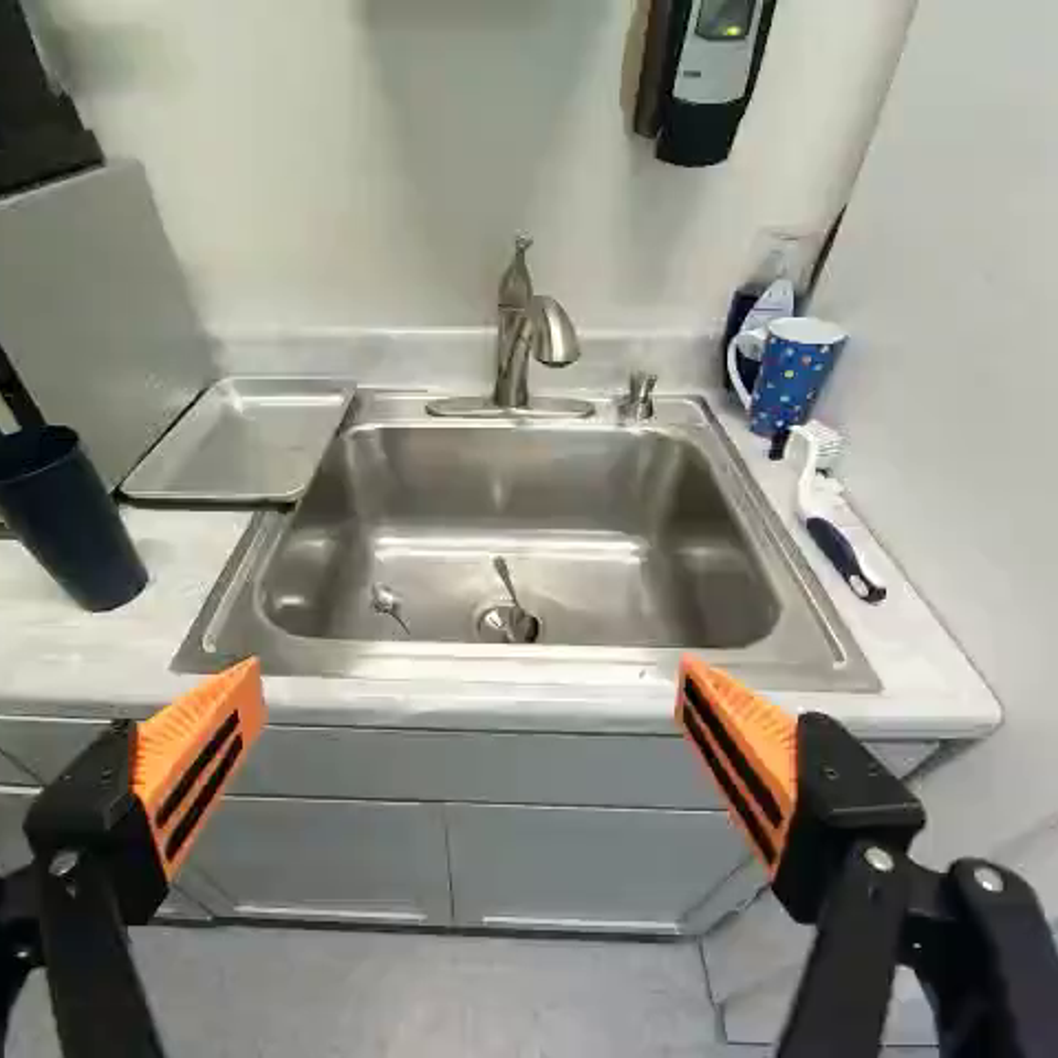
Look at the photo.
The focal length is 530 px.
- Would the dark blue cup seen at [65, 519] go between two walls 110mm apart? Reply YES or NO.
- YES
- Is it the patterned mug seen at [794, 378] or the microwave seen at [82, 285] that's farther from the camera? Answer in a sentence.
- Between the microwave seen at [82, 285] and the patterned mug seen at [794, 378], the one that lies farther from the camera is the patterned mug.
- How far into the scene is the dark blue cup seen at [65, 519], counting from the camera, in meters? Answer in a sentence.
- In camera coordinates, the dark blue cup seen at [65, 519] has a depth of 0.446m.
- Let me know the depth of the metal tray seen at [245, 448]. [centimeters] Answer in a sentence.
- The camera sees the metal tray seen at [245, 448] at a depth of 73.2cm.
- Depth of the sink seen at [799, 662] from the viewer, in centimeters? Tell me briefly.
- The depth of the sink seen at [799, 662] is 46.1cm.
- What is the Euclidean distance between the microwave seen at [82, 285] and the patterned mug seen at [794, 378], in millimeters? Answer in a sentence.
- Measured in 3D, the distance from the microwave seen at [82, 285] to the patterned mug seen at [794, 378] is 832mm.
